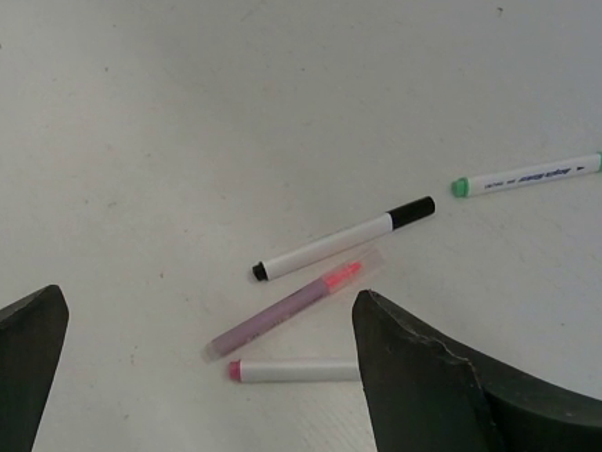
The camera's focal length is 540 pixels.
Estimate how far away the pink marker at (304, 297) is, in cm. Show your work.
True size: about 12.5 cm
Edge pixels: (205, 356), (379, 254)
Apparent size = sqrt((379 - 205)^2 + (356 - 254)^2) = 202 px
Depth = focal length * true size / apparent size = 540 * 12.5 / 202 = 33.4 cm
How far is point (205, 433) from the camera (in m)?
0.306
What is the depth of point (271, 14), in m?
0.438
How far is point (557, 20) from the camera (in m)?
0.403
